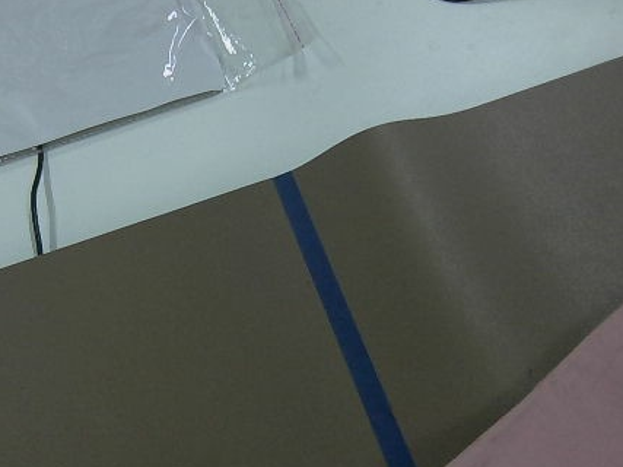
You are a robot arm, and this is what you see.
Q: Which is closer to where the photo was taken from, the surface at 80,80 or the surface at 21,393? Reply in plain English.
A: the surface at 21,393
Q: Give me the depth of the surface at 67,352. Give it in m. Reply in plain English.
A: About 0.302 m from the camera.
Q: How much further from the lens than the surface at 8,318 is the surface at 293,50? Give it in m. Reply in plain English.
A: By about 0.220 m.
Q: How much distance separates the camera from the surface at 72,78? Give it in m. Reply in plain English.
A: Its depth is about 0.534 m.
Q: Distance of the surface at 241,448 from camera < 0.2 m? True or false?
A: false
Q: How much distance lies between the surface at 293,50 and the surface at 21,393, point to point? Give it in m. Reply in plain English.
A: The distance is about 0.340 m.
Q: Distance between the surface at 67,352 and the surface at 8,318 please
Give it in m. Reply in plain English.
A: Estimated: 0.037 m.
